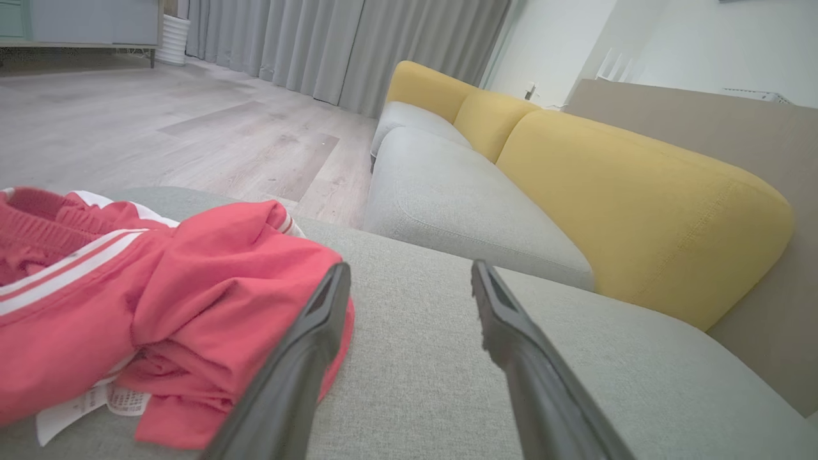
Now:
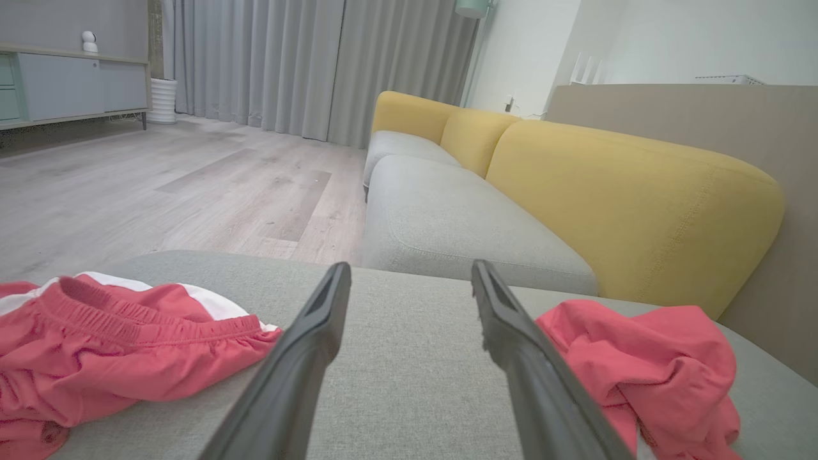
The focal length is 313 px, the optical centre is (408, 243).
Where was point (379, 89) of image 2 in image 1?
[399, 58]
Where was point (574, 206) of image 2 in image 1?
[583, 202]
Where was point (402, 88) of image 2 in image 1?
[422, 60]
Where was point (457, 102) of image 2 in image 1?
[477, 82]
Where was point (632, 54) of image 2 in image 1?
[664, 57]
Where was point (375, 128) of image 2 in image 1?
[389, 98]
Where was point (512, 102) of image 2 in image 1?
[533, 90]
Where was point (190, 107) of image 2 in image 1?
[201, 50]
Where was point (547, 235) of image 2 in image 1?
[552, 227]
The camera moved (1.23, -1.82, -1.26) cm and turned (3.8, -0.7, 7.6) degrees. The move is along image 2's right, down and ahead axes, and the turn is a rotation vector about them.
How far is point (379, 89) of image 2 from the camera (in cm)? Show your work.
Match in image 1: (399, 58)
Lens distortion: small
Without the rotation = (399, 58) rotated by (-3.8, 0.7, -7.6) degrees = (381, 87)
Shift in x = 381 - 379 = 2 px, too small to triangulate
Depth by eye ≈ 352.6 cm
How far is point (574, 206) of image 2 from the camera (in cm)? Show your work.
Match in image 1: (583, 202)
Lens distortion: small
Without the rotation = (583, 202) rotated by (-3.8, 0.7, -7.6) degrees = (581, 200)
Shift in x = 581 - 574 = 7 px, too small to triangulate
Depth by eye ≈ 97.9 cm
